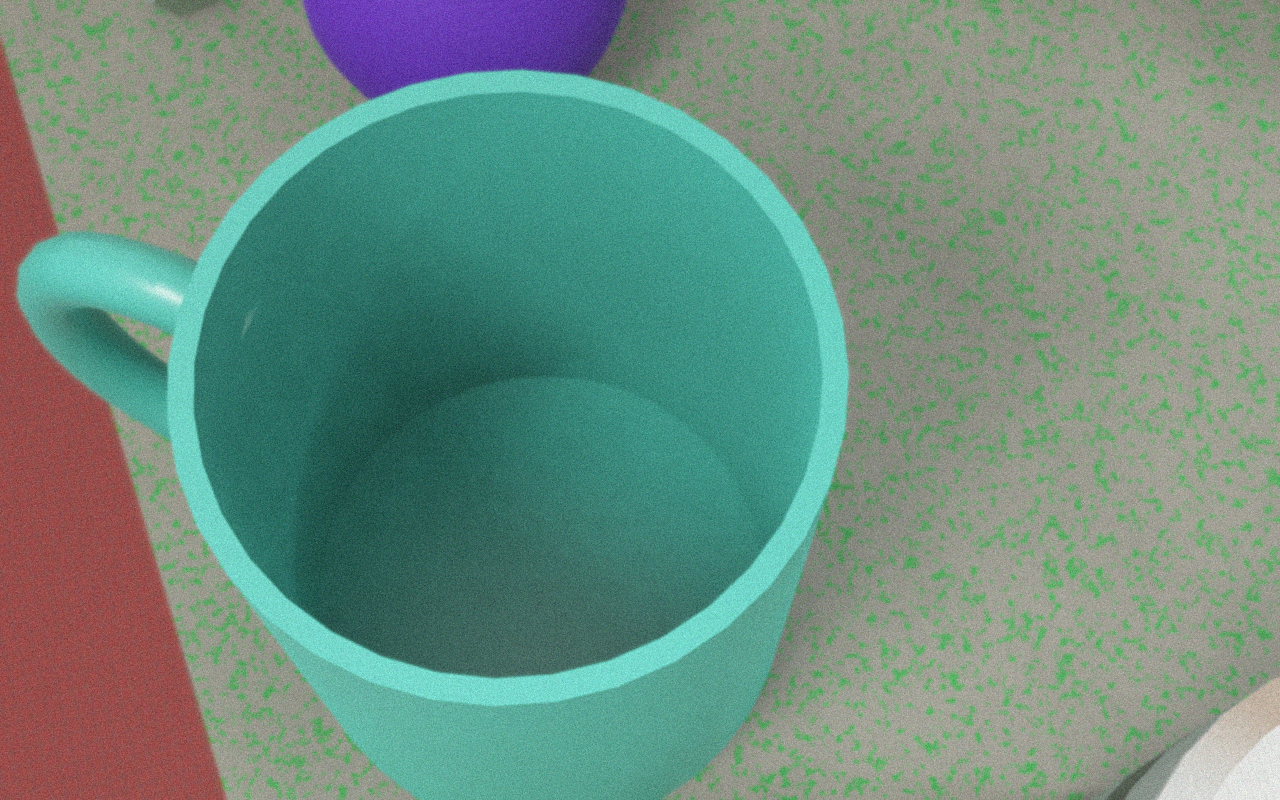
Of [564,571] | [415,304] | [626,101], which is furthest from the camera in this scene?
[564,571]

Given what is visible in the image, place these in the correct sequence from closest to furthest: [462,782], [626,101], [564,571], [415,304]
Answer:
[626,101] < [462,782] < [415,304] < [564,571]

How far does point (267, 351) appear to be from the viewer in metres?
0.249

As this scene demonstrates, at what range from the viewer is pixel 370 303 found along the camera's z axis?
0.271 m

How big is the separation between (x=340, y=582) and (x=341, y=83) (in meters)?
0.096

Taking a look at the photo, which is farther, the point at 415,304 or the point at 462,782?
the point at 415,304

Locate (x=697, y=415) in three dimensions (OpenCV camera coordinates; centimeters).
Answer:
(0.9, 0.3, 31.0)

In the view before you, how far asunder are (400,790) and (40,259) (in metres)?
0.106

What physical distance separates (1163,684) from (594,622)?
93 mm

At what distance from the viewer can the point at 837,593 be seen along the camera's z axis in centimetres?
31.3

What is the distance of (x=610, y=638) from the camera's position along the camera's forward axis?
306 millimetres

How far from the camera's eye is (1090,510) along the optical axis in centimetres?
31.8

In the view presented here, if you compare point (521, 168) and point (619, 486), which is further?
point (619, 486)

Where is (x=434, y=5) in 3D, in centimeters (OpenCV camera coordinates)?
(-3.2, -6.2, 29.7)

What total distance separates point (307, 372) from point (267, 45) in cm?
10.3

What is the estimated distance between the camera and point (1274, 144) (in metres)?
0.343

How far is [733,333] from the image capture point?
0.876ft

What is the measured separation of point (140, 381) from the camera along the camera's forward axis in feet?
0.928

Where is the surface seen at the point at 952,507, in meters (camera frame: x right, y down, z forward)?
(0.053, 0.018, 0.318)

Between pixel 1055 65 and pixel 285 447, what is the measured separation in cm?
16.4

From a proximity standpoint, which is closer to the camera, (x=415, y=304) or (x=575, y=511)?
(x=415, y=304)

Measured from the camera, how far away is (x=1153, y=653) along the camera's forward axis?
310mm

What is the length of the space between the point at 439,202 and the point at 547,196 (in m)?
0.015
